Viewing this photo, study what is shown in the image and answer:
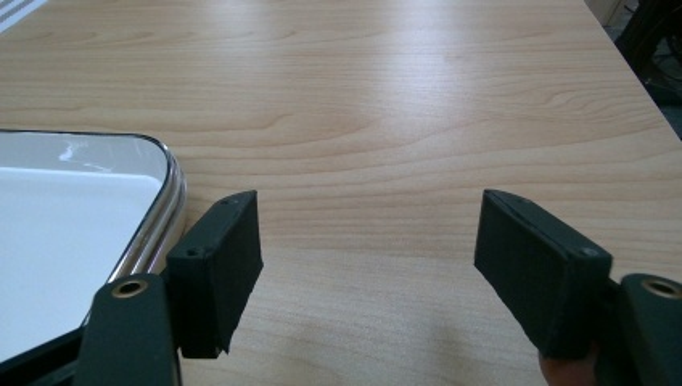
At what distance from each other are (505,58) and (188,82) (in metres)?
0.21

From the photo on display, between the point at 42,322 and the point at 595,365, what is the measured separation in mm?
171

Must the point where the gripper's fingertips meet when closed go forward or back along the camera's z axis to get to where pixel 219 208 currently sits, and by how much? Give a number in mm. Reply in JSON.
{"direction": "back", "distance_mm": 24}

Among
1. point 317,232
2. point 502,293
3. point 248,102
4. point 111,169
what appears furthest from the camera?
point 248,102

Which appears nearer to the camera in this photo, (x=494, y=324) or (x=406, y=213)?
(x=494, y=324)

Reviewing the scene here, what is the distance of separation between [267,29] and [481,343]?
0.25 m

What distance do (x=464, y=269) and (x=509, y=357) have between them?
0.109ft

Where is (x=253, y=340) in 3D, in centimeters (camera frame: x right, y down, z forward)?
(-3.1, 5.2, 12.4)

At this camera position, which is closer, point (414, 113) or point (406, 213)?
point (406, 213)

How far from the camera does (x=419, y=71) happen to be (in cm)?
22.0

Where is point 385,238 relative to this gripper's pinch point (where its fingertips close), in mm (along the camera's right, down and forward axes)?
(10, 13, 34)

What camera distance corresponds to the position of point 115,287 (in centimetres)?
6.5

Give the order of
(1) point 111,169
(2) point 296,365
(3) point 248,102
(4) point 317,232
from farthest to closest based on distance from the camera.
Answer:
1. (3) point 248,102
2. (1) point 111,169
3. (4) point 317,232
4. (2) point 296,365

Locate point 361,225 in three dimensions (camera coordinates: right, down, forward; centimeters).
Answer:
(0.9, 1.4, 15.1)

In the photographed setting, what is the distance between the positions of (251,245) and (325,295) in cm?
5.1

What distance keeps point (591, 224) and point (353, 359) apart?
112 millimetres

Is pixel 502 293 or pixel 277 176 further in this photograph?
pixel 277 176

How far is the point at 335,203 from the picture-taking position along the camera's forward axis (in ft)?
0.52

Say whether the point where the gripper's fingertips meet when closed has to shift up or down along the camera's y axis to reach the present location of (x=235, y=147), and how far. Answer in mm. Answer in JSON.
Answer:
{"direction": "up", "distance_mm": 31}

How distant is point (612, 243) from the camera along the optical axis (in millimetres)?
138

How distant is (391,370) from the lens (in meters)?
0.12

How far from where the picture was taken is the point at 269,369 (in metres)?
0.12

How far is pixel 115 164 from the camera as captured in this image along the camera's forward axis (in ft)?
0.56

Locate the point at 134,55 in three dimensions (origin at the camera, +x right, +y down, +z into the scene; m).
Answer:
(-0.153, -0.102, 0.257)

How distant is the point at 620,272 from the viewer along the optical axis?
0.427 ft

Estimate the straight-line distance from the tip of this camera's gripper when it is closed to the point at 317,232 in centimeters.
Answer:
4.4

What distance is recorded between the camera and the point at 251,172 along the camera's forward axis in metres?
0.17
